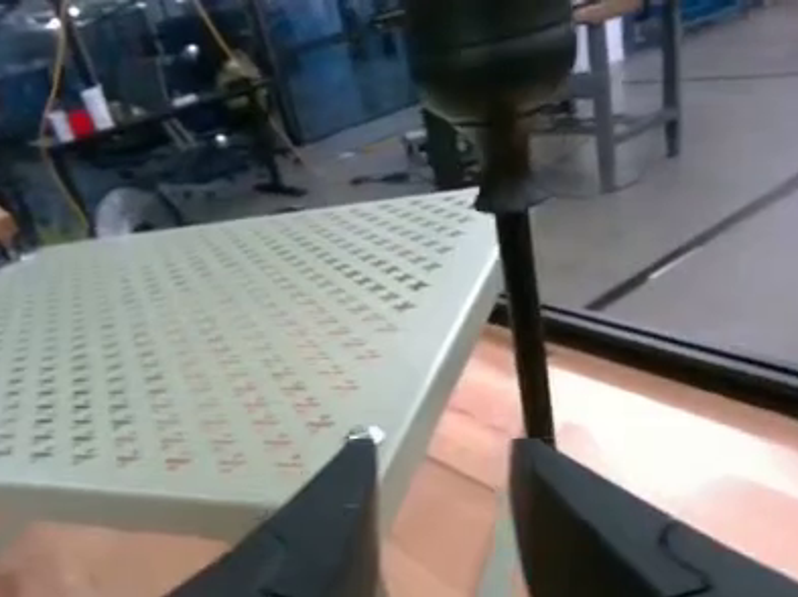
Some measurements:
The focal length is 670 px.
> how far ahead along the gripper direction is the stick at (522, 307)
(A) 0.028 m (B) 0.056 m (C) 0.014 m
C
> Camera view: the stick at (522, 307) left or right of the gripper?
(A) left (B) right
B
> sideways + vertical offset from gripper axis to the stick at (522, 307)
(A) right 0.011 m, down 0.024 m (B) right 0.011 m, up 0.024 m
B
